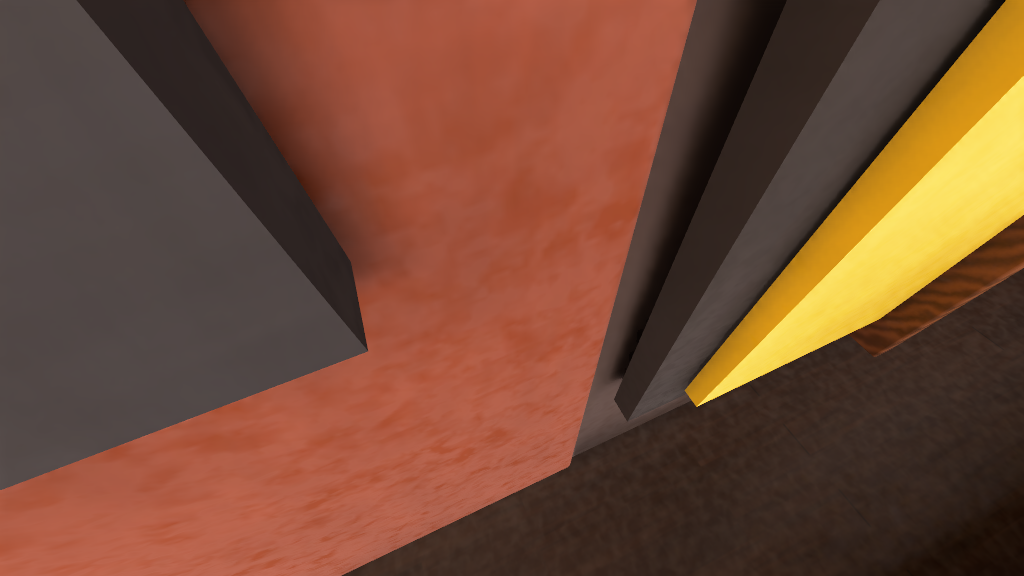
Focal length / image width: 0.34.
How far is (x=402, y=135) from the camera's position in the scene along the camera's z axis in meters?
0.202

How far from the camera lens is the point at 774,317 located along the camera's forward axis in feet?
1.729

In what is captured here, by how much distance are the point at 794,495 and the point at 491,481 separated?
1.360m

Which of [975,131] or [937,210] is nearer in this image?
[975,131]

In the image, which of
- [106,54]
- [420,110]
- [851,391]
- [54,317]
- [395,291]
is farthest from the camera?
[851,391]

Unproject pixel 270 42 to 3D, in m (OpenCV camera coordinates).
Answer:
(-0.099, -0.101, 0.153)

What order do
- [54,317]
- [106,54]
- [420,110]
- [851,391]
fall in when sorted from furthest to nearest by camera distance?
[851,391], [420,110], [54,317], [106,54]

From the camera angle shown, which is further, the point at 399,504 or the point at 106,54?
the point at 399,504

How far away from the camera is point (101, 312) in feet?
0.413

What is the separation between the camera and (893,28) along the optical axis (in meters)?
0.245

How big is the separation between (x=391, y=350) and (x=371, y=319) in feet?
0.179

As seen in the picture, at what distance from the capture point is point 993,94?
27.2cm

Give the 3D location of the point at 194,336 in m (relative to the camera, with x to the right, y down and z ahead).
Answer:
(-0.127, 0.019, 0.148)

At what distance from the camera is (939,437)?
1.586 m

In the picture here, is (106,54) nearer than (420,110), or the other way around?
(106,54)

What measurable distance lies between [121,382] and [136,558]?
0.540m

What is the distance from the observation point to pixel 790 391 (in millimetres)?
1743

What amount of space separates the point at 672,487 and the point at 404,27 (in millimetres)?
1818

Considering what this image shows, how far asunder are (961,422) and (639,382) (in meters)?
1.950

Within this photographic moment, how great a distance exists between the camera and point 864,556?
53.96 inches

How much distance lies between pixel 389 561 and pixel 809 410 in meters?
1.919

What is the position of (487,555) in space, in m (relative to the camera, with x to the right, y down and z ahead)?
(-0.096, 1.044, 1.449)

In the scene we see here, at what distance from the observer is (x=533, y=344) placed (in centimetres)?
45.5
